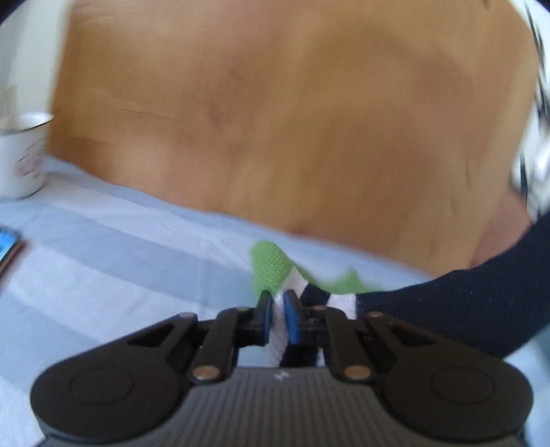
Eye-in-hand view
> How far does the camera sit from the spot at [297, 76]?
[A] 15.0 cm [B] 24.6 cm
B
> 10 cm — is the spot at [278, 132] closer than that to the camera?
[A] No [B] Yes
A
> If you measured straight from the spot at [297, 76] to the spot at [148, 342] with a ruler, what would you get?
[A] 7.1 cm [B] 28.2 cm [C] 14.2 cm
B
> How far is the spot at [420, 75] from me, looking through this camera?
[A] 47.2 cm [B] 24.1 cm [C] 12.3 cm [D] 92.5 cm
B
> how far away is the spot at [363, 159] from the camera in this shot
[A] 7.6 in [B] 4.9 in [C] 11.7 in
C
